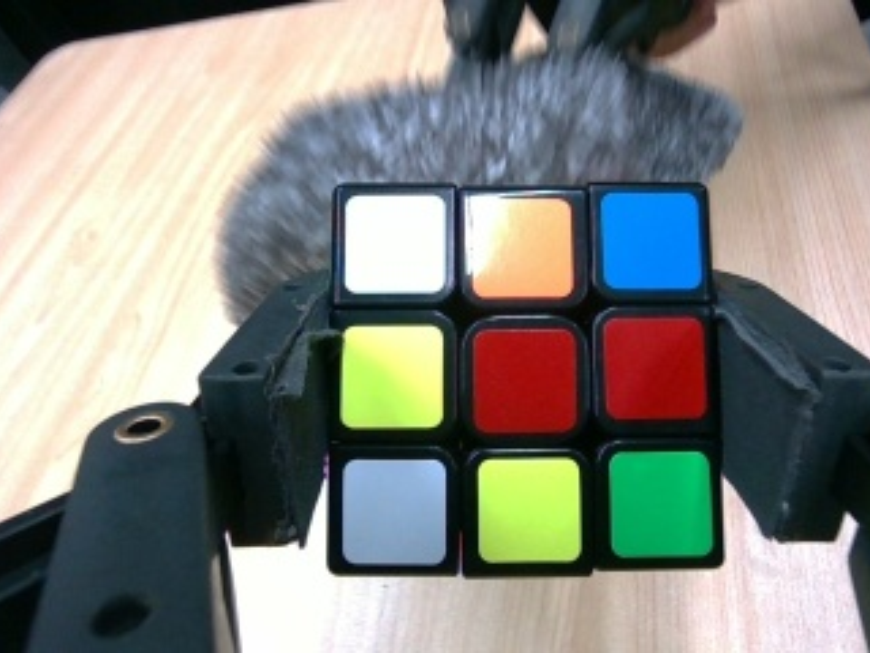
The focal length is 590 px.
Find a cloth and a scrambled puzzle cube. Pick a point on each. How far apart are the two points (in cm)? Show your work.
Cloth: at (485, 134), depth ≈ 12.7 cm
Scrambled puzzle cube: at (526, 374), depth ≈ 8.7 cm
Gap across the image ≈ 4.8 cm
Depth gap = 12.7 − 8.7 = 4.0 cm
Straight-line distance = √(gap across the image² + depth gap²) = √(4.8² + 4.0²) = 6.2 cm
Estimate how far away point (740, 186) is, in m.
0.258
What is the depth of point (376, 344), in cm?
8.9
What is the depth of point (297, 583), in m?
0.199
